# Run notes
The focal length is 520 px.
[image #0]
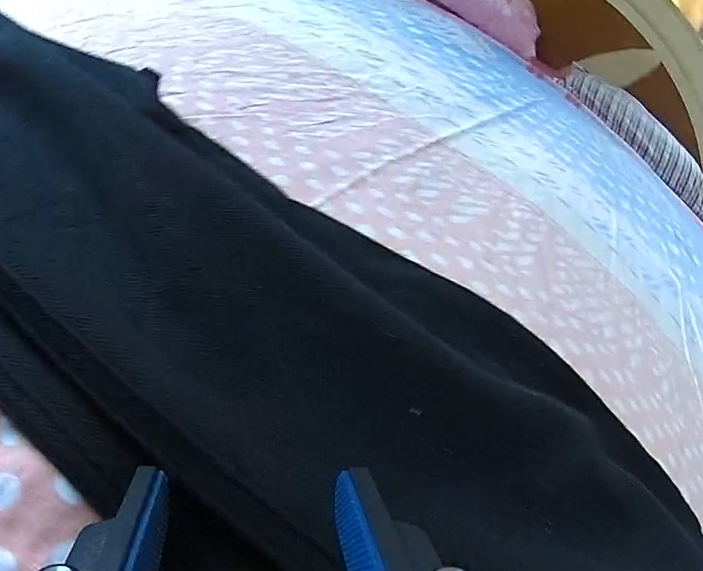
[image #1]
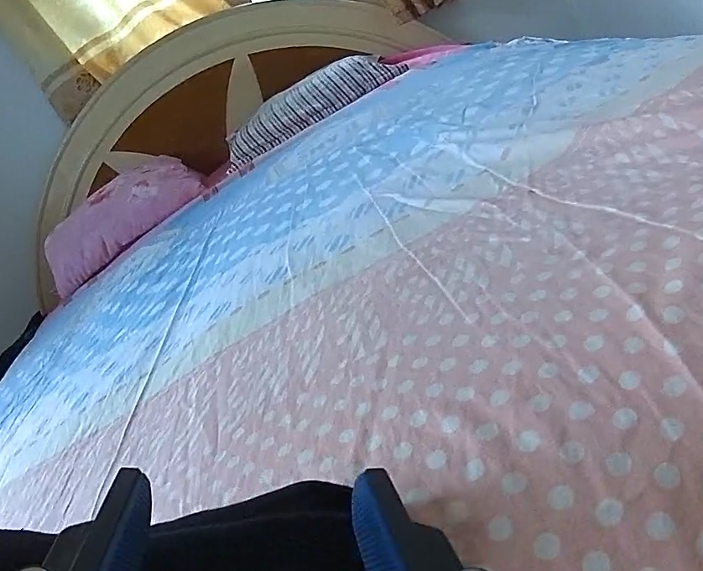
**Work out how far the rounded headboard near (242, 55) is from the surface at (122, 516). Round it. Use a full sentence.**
The rounded headboard near (242, 55) and the surface at (122, 516) are 188 centimeters apart.

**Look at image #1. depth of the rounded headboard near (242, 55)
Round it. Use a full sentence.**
The estimated depth of the rounded headboard near (242, 55) from the camera is 171 centimeters.

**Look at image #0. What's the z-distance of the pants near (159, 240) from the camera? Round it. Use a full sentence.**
The pants near (159, 240) appear at a camera distance of 17 centimeters.

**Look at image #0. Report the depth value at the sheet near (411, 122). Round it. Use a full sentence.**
Along the camera's viewing axis, the sheet near (411, 122) is 42 centimeters out.

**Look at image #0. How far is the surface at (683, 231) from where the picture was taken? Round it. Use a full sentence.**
Looking through the camera, the surface at (683, 231) is about 85 centimeters away.

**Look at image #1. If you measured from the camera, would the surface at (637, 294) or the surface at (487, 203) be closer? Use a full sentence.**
Checking the surface at (637, 294) against the surface at (487, 203), the one with less depth is the surface at (637, 294).

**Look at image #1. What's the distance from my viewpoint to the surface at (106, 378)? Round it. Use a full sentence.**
The range from the camera to the surface at (106, 378) is 59 centimeters.

